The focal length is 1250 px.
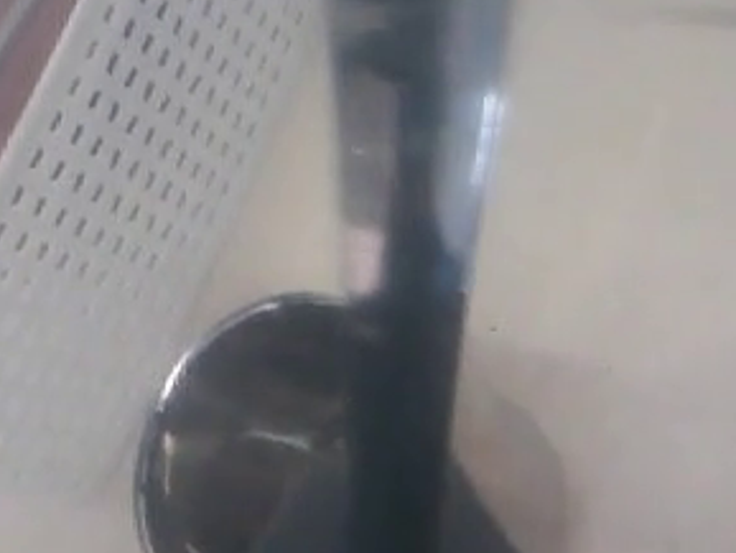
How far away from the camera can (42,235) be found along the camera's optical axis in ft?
1.032

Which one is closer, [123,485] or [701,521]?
[701,521]

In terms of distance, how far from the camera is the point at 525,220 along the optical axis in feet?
1.076

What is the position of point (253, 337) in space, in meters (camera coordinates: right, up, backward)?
(-0.024, -0.013, -0.260)

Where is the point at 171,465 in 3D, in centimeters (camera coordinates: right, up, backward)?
(-3.9, -3.8, -25.5)

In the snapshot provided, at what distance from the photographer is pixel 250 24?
0.356 meters

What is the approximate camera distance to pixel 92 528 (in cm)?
36.8

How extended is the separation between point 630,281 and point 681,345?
0.84 inches

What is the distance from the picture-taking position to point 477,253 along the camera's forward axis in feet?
1.090

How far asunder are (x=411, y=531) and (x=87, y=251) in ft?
0.801

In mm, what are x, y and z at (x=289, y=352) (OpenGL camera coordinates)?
(-17, -16, -265)

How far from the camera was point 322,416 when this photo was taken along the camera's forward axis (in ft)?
0.921

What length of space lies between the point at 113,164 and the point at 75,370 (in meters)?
0.060

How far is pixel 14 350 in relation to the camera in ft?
1.057

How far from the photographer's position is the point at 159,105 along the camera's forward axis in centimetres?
33.2

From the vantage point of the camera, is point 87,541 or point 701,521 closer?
point 701,521

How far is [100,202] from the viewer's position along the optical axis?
0.327 metres

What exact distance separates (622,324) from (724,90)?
0.065m

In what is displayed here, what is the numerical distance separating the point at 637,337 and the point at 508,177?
0.060 m

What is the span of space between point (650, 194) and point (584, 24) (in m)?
0.057
